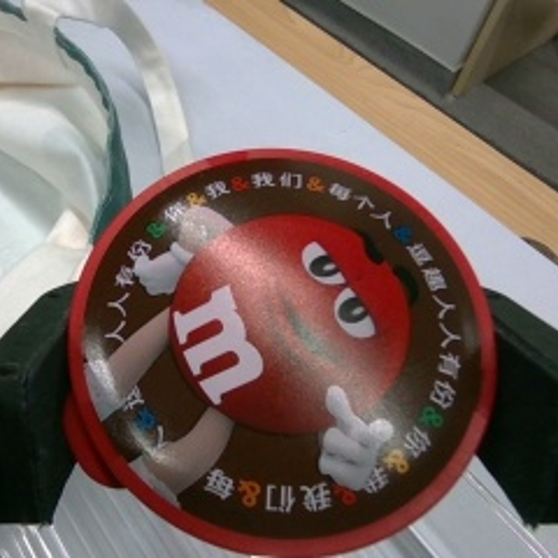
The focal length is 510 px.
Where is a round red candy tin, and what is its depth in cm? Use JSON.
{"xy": [282, 349], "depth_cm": 8.0}
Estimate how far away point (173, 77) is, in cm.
43.3
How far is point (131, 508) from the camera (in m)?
0.245
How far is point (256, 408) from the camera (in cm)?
7.6
